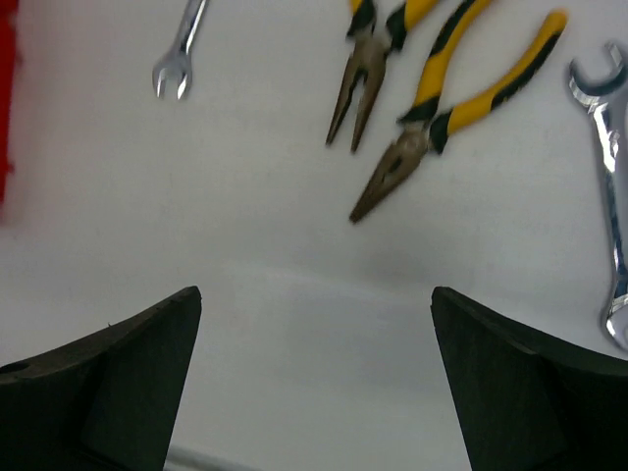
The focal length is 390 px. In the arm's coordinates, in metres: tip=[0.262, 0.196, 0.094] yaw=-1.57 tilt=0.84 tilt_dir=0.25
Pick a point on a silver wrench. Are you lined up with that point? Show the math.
Silver wrench: pixel (602, 98)
Where the gripper would land if lowered straight down: (359, 266)
Error right in the image ~ 0.136 m
Error up in the image ~ 0.096 m
Image right, in the arm's axes = (cos(yaw), sin(yaw)) = (cos(-1.57), sin(-1.57)) = (0.001, -1.000)
Image up, in the arm's axes = (-sin(yaw), cos(yaw)) = (1.000, 0.001)
Move = error right * image right + error up * image up = 0.136 * (0.001, -1.000) + 0.096 * (1.000, 0.001) = (0.096, -0.136) m
Target = tip + move = (0.262, 0.196) + (0.096, -0.136) = (0.358, 0.060) m
Length of the move = sqrt(0.096**2 + (-0.136)**2) = 0.166 m
Lined up (within 0.02 m)? 0.166 >= 0.02, so no
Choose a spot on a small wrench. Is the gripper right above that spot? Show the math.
Small wrench: pixel (175, 64)
Where the gripper would land if lowered straight down: (359, 266)
Error right in the image ~ -0.130 m
Error up in the image ~ 0.143 m
Image right, in the arm's axes = (cos(yaw), sin(yaw)) = (cos(-1.57), sin(-1.57)) = (0.001, -1.000)
Image up, in the arm's axes = (-sin(yaw), cos(yaw)) = (1.000, 0.001)
Move = error right * image right + error up * image up = -0.130 * (0.001, -1.000) + 0.143 * (1.000, 0.001) = (0.143, 0.130) m
Target = tip + move = (0.262, 0.196) + (0.143, 0.130) = (0.405, 0.326) m
Length of the move = sqrt(0.143**2 + 0.130**2) = 0.193 m
Lined up (within 0.02 m)? 0.193 >= 0.02, so no
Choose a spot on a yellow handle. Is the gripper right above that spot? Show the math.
Yellow handle: pixel (478, 107)
Where the gripper would land if lowered straight down: (359, 266)
Error right in the image ~ 0.070 m
Error up in the image ~ 0.094 m
Image right, in the arm's axes = (cos(yaw), sin(yaw)) = (cos(-1.57), sin(-1.57)) = (0.001, -1.000)
Image up, in the arm's axes = (-sin(yaw), cos(yaw)) = (1.000, 0.001)
Move = error right * image right + error up * image up = 0.070 * (0.001, -1.000) + 0.094 * (1.000, 0.001) = (0.094, -0.070) m
Target = tip + move = (0.262, 0.196) + (0.094, -0.070) = (0.356, 0.126) m
Length of the move = sqrt(0.094**2 + (-0.070)**2) = 0.117 m
Lined up (within 0.02 m)? 0.117 >= 0.02, so no
